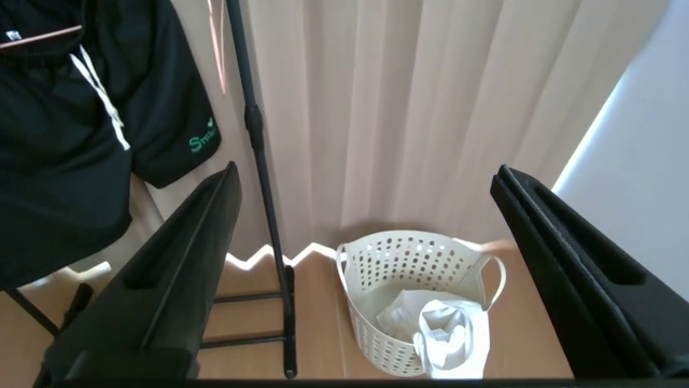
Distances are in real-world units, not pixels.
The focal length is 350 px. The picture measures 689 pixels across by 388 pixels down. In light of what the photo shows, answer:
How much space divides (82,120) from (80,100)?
0.052 m

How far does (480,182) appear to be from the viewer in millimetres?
1268

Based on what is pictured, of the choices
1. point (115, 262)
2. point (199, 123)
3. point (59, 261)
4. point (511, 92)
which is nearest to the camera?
point (59, 261)

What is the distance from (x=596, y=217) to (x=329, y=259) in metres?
0.969

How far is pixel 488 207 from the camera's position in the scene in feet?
4.521

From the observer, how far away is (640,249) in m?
1.010

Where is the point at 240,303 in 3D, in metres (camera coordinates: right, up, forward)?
(-0.375, -0.404, 1.297)

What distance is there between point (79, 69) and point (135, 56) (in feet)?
0.387

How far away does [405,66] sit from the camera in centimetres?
90.9

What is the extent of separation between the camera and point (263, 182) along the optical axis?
30.99 inches

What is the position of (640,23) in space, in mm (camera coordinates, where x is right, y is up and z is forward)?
(772, 443, 900)

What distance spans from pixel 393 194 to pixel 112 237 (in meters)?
0.850

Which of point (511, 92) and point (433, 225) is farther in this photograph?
point (433, 225)

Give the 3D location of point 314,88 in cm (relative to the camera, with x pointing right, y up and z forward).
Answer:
(-7.4, 28.7, 95.7)

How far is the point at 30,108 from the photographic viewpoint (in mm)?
541

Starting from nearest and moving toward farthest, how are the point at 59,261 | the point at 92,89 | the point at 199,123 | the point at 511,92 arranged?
the point at 92,89 < the point at 59,261 < the point at 199,123 < the point at 511,92

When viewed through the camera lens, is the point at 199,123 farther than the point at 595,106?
No

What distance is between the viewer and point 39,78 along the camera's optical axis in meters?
0.524

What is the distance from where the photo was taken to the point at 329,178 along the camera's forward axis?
1.178 m

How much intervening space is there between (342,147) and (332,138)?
42 millimetres

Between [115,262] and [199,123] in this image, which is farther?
[115,262]

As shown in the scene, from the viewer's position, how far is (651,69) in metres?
0.939

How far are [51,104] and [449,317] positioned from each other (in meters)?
0.980
